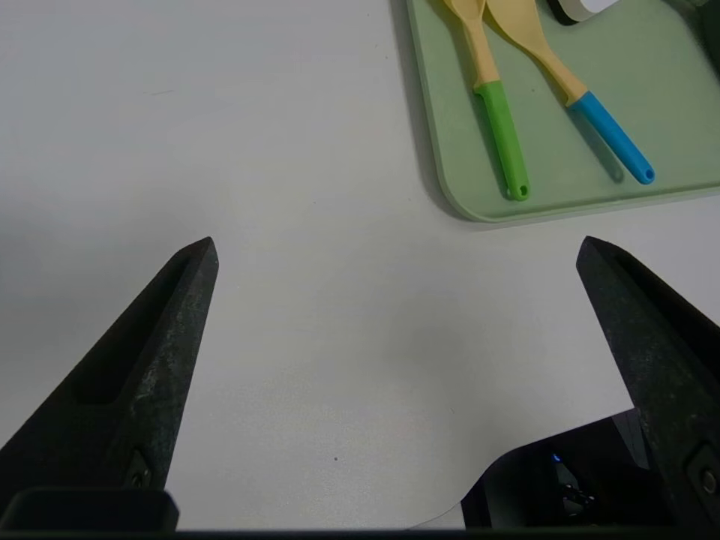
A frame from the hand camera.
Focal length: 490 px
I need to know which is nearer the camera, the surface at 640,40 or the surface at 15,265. the surface at 15,265
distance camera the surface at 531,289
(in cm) 32.0 centimetres
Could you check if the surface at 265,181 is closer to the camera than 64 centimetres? yes
